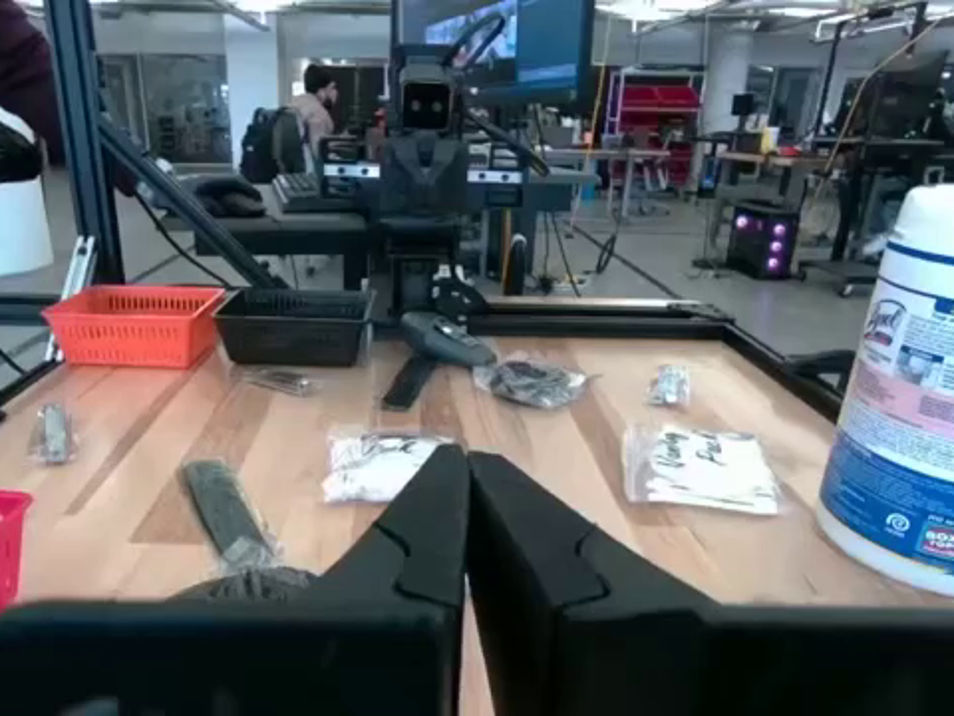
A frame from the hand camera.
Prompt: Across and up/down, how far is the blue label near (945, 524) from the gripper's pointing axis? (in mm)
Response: 277 to the right, 145 down

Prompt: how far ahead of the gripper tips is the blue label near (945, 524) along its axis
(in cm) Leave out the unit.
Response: 19.3

